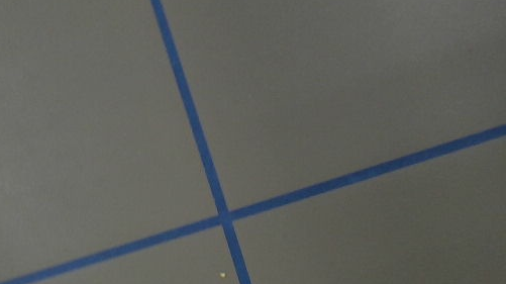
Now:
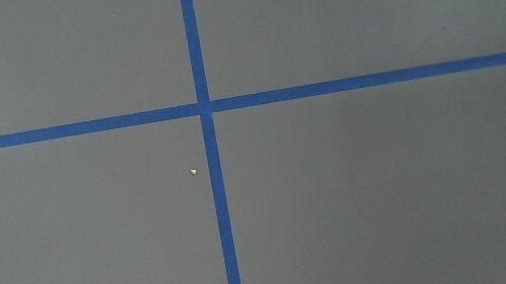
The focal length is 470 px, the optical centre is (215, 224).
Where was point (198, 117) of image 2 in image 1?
[221, 227]
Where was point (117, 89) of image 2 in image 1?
[149, 213]
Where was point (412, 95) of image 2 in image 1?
[414, 179]
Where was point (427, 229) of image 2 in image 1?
out of view
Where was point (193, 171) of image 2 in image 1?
[222, 274]
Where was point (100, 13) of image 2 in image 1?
[128, 151]
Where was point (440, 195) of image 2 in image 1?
[458, 268]
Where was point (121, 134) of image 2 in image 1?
[157, 251]
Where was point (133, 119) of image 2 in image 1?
[165, 237]
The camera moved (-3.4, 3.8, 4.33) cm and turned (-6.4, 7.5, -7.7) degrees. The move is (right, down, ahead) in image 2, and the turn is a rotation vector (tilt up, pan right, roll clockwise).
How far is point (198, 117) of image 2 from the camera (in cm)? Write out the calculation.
In image 1: (221, 227)
Lens distortion: small
With the camera's turn undone = (221, 227) rotated by (6.4, -7.5, 7.7) degrees = (162, 171)
Parallax in y = 171 − 117 = 54 px
Pixels from centre = 171 − 224 = -53 px
Depth = (focal length × move down − pixels from centre × move ahead) ÷ parallax = (470 × 3.8 − (-53) × 4.33) ÷ 54 = (1786 − (-229.49)) ÷ 54 = 2015.49 ÷ 54 = 37.3 cm
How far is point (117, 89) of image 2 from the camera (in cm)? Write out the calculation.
In image 1: (149, 213)
Lens distortion: small
With the camera's turn undone = (149, 213) rotated by (6.4, -7.5, 7.7) degrees = (90, 146)
Parallax in y = 146 − 89 = 57 px
Pixels from centre = 146 − 224 = -78 px
Depth = (focal length × move down − pixels from centre × move ahead) ÷ parallax = (470 × 3.8 − (-78) × 4.33) ÷ 57 = (1786 − (-337.74)) ÷ 57 = 2123.74 ÷ 57 = 37.3 cm
